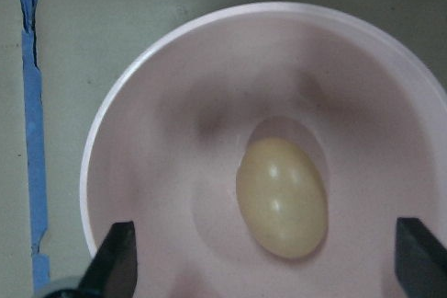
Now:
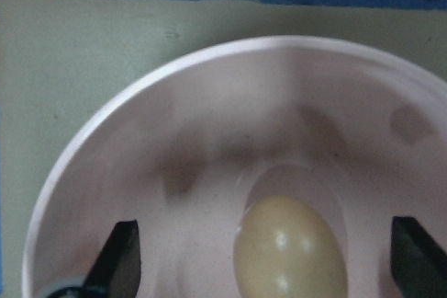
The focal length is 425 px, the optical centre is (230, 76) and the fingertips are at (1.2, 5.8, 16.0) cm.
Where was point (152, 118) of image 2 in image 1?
[169, 74]
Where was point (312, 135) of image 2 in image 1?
[299, 90]
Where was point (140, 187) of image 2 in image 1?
[162, 136]
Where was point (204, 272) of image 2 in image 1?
[214, 204]
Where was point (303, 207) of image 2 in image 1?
[291, 146]
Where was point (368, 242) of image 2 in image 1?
[346, 177]
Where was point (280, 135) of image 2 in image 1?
[273, 90]
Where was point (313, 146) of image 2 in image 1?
[300, 99]
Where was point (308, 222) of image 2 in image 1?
[295, 156]
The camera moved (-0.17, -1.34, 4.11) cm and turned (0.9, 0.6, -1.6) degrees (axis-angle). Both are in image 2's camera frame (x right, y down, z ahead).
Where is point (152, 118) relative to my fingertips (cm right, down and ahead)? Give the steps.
In image 1: (169, 74)
Lens distortion: small
Corrected for the turn = (169, 74) rotated by (-0.9, -0.6, 1.6) degrees = (164, 79)
Disparity in y = 79 - 118 = -39 px
Pixels from centre = 79 - 76 = 3 px
Depth = (focal length · move down - pixels from centre · move ahead) / disparity = (425 · (-1.34) - 3 · 4.11) / (-39) = (-569.5 - 12.33) / (-39) = -581.83 / (-39) = 14.9 cm
Right of the camera = (x - centre x) · depth / focal length = (152 - 230) · 14.9 / 425 = -2.7 cm
Down from the camera = (y - centre y) · depth / focal length = (118 - 76) · 14.9 / 425 = 1.5 cm
From the fingertips = (right, down, depth) - fingertips = (-2.7, 1.5, 14.9) - (1.2, 5.8, 16.0) = (-3.9, -4.3, -1.1) cm
Between the fingers? no
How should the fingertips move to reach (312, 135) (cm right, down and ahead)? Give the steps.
In image 1: (299, 90)
Lens distortion: small
Corrected for the turn = (299, 90) rotated by (-0.9, -0.6, 1.6) degrees = (294, 99)
Disparity in y = 99 - 135 = -36 px
Pixels from centre = 99 - 76 = 23 px
Depth = (focal length · move down - pixels from centre · move ahead) / disparity = (425 · (-1.34) - 23 · 4.11) / (-36) = (-569.5 - 94.53) / (-36) = -664.03 / (-36) = 18.4 cm
Right of the camera = (x - centre x) · depth / focal length = (312 - 230) · 18.4 / 425 = 3.6 cm
Down from the camera = (y - centre y) · depth / focal length = (135 - 76) · 18.4 / 425 = 2.6 cm
From the fingertips = (right, down, depth) - fingertips = (3.6, 2.6, 18.4) - (1.2, 5.8, 16.0) = (2.4, -3.2, 2.4) cm
Between the fingers? no
